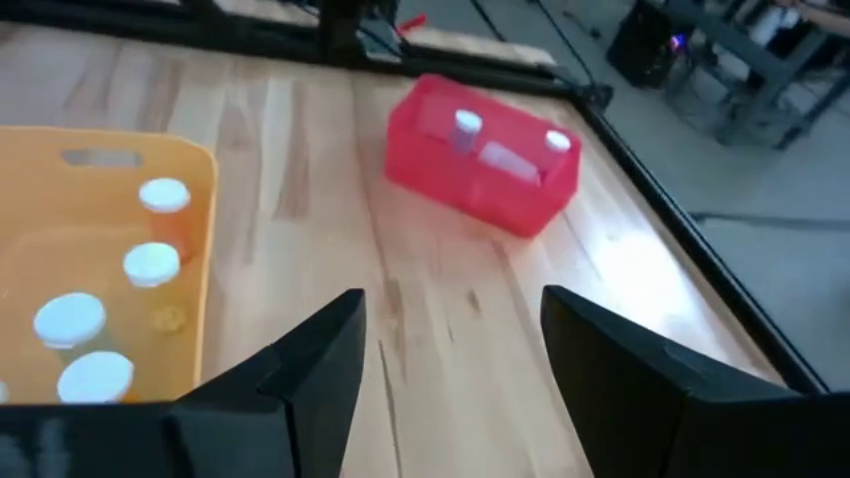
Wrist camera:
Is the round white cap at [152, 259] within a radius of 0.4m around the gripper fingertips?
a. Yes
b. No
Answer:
a
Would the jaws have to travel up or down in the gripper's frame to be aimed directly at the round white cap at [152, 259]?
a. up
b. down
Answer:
b
